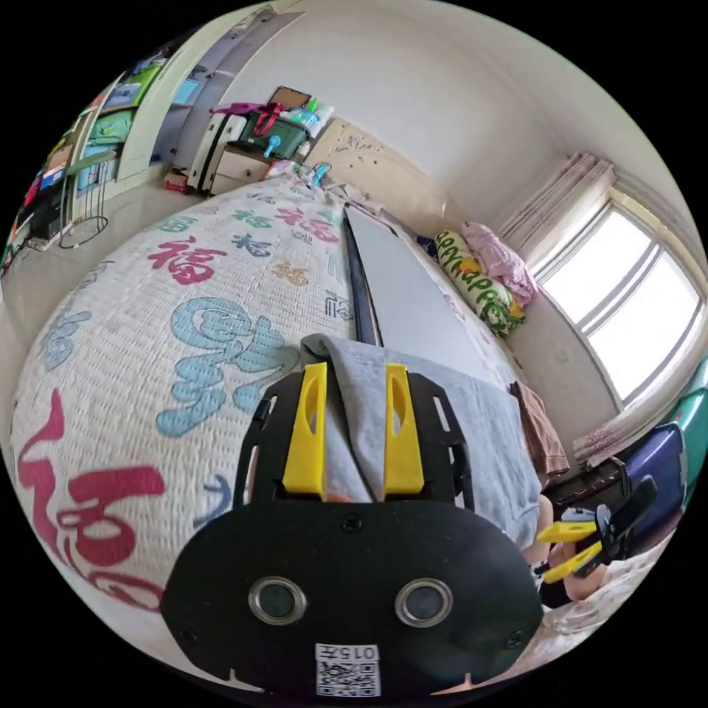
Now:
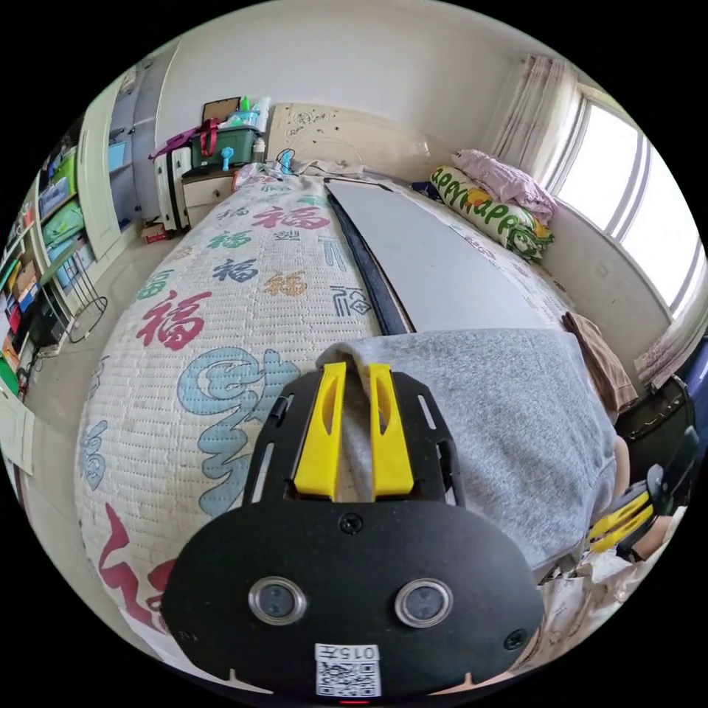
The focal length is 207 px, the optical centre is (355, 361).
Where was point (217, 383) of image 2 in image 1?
[209, 325]
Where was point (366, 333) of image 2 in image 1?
[344, 335]
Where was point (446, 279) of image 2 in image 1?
[419, 321]
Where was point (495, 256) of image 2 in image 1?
[466, 319]
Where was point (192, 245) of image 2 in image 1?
[219, 207]
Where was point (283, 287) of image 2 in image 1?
[288, 275]
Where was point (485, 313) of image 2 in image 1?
[443, 356]
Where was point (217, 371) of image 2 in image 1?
[213, 315]
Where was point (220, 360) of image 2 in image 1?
[219, 308]
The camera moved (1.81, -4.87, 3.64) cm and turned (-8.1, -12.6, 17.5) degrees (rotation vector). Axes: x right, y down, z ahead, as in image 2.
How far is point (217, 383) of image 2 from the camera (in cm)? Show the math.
In image 1: (209, 325)
Lens distortion: too large to triangulate
Estimated depth ≈ 18.6 cm
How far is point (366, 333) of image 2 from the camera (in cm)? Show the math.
In image 1: (344, 335)
Lens distortion: small
With the camera's turn undone = (344, 335) rotated by (8.1, 12.6, -17.5) degrees = (377, 302)
Shift in y = 302 − 333 = -31 px
Pixels from centre = 302 − 361 = -59 px
Depth = (focal length × move down − pixels from centre × move ahead) ÷ shift = (207 × (-4.87) − (-59) × 3.64) ÷ (-31) = (-1008.09 − (-214.76)) ÷ (-31) = -793.33 ÷ (-31) = 25.6 cm
